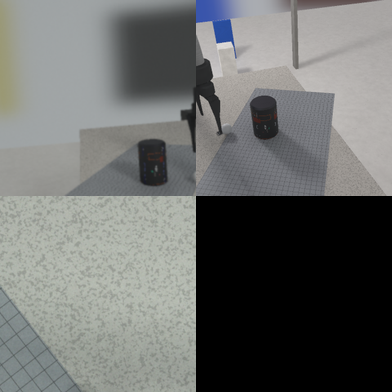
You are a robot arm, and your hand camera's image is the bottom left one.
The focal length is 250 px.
Q: How far away does the point at x=119, y=289 sit from the point where this was shot?
[a] 20.9 cm
[b] 67.6 cm
[c] 121.4 cm
[d] 37.6 cm
A: [a] 20.9 cm
Q: What is the true 3D distance from the point at x=31, y=252 to the point at x=177, y=295?
[a] 13.0 cm
[b] 19.4 cm
[c] 8.7 cm
A: [a] 13.0 cm
Q: Camera distance of the point at x=73, y=361?
[a] 31.5 cm
[b] 20.8 cm
A: [b] 20.8 cm
Q: What is the true 3D distance from the point at x=73, y=361 to the point at x=119, y=289?
[a] 7.2 cm
[b] 14.5 cm
A: [a] 7.2 cm
Q: how far away is the point at x=31, y=252 from the camera in this shot
[a] 21.0 cm
[b] 13.9 cm
A: [a] 21.0 cm
Q: I'd like the distance from the camera to the point at x=161, y=202.
[a] 2.0 cm
[b] 21.1 cm
[c] 9.6 cm
[d] 4.4 cm
A: [b] 21.1 cm
